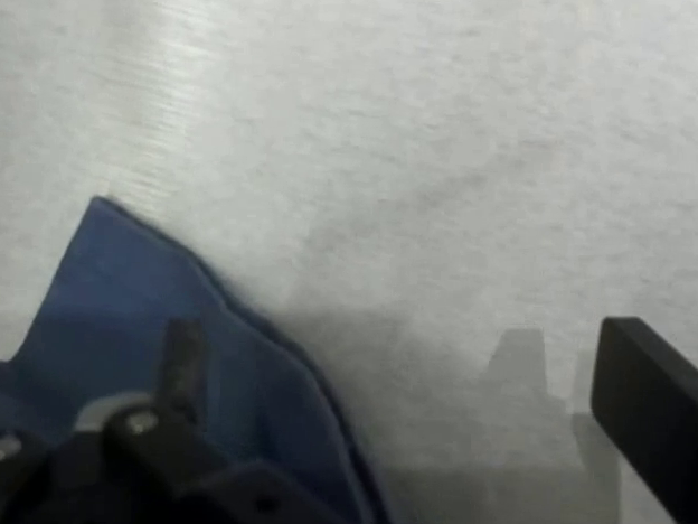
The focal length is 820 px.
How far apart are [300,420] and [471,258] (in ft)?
0.183

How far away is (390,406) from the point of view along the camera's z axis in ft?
0.675

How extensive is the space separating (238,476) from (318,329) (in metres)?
0.108

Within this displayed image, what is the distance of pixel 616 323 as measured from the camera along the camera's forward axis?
16.2 centimetres

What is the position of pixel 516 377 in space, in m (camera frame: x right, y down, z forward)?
(0.039, 0.027, 0.202)

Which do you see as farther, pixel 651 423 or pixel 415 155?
pixel 415 155

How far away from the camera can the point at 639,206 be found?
0.644ft

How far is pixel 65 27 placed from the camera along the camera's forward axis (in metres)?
0.201

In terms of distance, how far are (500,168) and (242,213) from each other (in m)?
0.063

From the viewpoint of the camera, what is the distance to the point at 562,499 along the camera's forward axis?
20.5 centimetres

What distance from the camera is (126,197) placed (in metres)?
0.205

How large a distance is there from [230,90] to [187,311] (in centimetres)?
5.6

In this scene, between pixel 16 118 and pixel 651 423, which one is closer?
pixel 651 423

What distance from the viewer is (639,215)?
0.645ft

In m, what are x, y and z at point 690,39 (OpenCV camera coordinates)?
(0.074, -0.049, 0.191)

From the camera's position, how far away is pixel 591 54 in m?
0.193

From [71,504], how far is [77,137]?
12.0cm

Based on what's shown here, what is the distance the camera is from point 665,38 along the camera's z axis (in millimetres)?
192

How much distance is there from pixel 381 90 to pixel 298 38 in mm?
24

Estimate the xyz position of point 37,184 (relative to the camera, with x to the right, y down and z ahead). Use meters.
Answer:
(-0.082, -0.020, 0.207)
